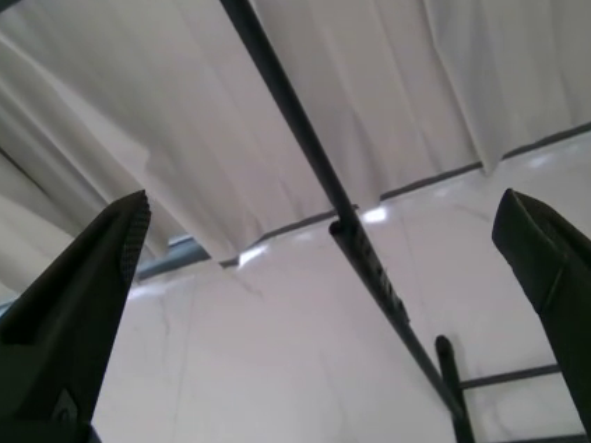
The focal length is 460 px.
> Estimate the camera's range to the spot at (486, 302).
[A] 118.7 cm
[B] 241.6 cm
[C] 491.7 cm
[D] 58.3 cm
[A]
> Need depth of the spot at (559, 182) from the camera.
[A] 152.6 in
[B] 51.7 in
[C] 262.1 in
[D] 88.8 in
[B]
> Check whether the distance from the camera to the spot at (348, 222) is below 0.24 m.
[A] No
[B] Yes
[A]
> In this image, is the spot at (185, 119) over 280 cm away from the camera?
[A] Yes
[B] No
[B]
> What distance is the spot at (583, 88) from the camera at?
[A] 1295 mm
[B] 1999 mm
[A]
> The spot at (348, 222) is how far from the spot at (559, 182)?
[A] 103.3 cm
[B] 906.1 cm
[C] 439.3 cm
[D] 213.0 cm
[A]
